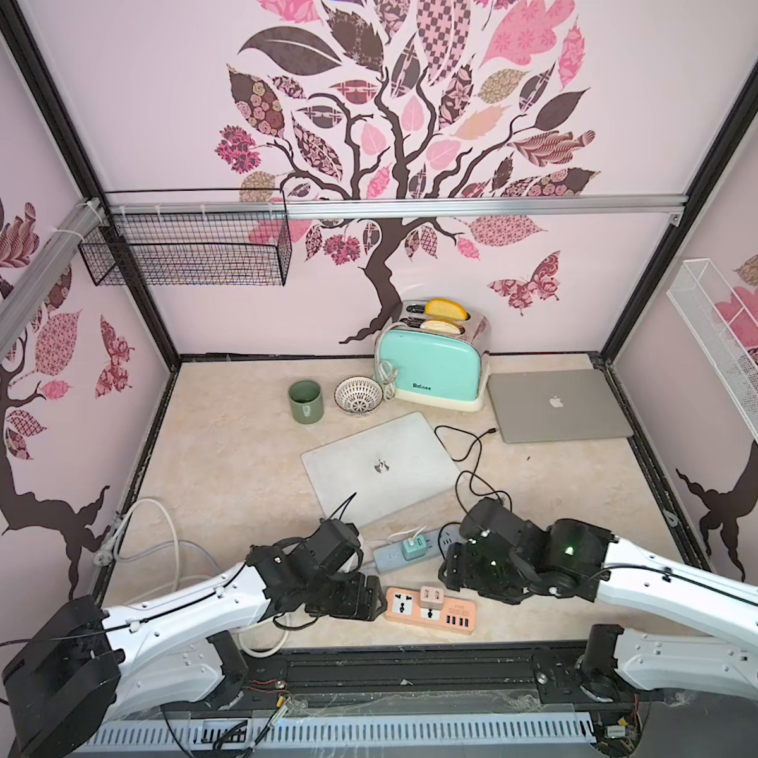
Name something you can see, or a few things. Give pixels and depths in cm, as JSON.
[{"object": "green ceramic mug", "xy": [306, 397], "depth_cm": 107.7}, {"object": "yellow bread slice", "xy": [435, 308], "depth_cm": 107.2}, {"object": "silver grey laptop", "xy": [529, 407], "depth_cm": 111.5}, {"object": "white toaster cord", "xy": [388, 376], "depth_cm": 104.5}, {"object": "mint green toaster", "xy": [438, 360], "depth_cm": 102.2}, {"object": "white patterned small bowl", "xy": [357, 395], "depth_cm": 113.2}]
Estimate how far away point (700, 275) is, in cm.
92.8
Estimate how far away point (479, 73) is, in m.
0.778
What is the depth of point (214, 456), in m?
1.046
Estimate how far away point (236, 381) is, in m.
1.196
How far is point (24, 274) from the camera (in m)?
0.739
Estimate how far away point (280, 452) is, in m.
1.052
